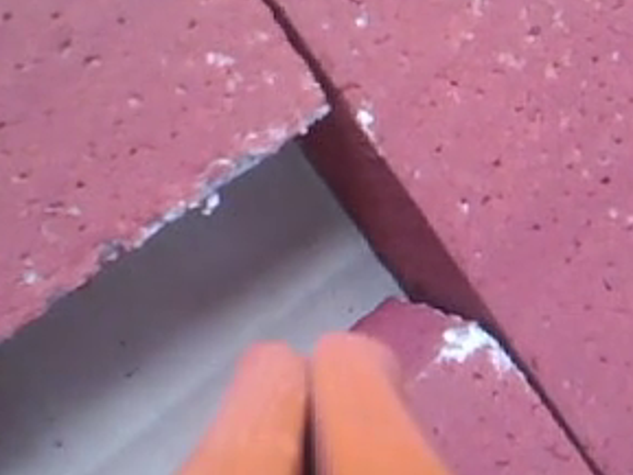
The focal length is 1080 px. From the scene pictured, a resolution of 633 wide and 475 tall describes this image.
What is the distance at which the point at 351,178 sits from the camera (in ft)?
0.701

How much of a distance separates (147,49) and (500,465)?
9.5 centimetres

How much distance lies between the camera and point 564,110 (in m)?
0.197

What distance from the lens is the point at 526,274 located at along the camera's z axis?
0.645 ft

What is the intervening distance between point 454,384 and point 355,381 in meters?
0.092

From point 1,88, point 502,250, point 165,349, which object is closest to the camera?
point 1,88

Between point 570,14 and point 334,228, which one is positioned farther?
point 334,228

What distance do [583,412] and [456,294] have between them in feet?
0.101

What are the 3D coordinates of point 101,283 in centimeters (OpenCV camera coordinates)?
(-4.4, 0.9, 22.4)

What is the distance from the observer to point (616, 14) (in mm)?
199

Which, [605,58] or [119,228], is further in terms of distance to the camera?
[605,58]

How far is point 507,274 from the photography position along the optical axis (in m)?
0.196

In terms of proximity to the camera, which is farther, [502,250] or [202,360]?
[202,360]

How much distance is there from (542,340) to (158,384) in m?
0.080

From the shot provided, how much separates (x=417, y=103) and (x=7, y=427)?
105 mm

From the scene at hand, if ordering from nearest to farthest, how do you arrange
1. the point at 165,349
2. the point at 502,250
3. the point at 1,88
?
the point at 1,88, the point at 502,250, the point at 165,349

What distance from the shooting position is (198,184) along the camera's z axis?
7.10 inches

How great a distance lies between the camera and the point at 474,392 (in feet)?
0.638

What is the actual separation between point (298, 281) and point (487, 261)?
5.3 centimetres

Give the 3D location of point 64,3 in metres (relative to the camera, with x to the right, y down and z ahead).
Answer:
(-0.041, -0.038, 0.173)

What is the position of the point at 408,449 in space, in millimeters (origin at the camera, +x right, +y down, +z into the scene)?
(8, 18, 93)

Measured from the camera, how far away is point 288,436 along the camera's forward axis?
0.311 ft

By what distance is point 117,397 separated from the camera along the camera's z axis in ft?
0.741
